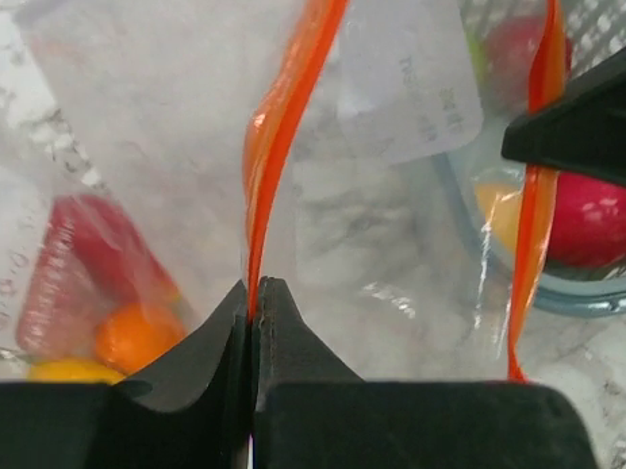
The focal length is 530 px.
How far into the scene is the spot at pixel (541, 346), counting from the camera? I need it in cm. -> 44
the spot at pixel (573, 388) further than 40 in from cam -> nope
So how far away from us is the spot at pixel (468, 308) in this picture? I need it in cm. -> 44
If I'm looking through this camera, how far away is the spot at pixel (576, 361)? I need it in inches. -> 17
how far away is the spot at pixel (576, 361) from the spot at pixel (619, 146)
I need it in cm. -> 31
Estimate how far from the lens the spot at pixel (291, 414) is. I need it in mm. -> 32
